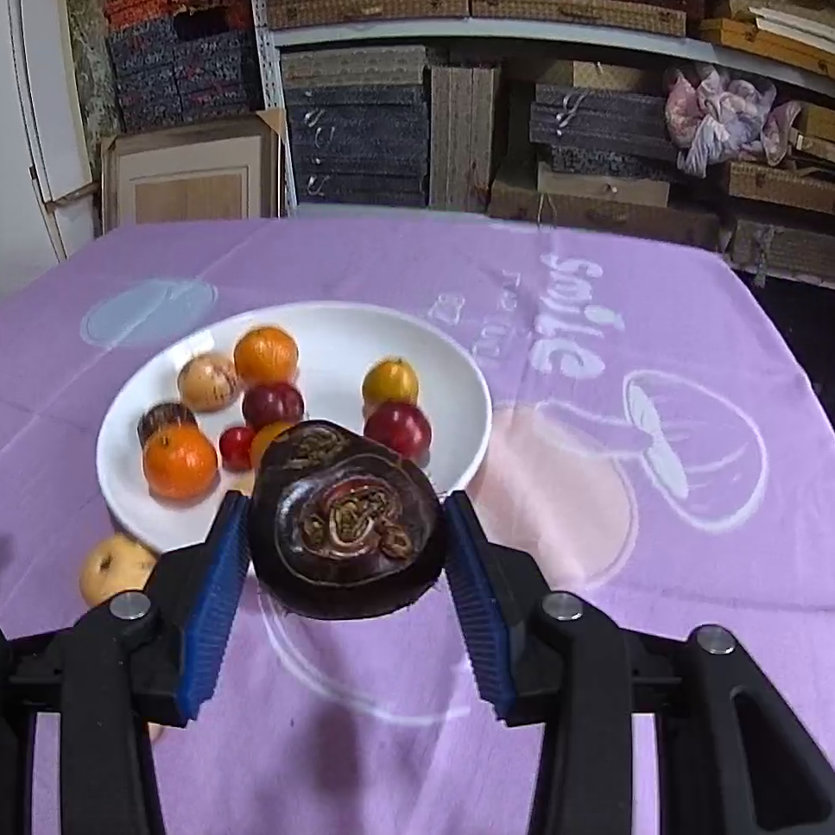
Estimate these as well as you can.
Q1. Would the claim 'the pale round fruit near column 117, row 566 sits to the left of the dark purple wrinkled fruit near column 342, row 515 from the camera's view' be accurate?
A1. yes

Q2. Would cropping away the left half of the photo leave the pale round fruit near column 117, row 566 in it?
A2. no

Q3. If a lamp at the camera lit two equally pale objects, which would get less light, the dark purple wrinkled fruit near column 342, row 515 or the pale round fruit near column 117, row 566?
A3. the pale round fruit

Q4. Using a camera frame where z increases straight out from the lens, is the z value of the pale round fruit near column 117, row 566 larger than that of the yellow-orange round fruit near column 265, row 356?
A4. no

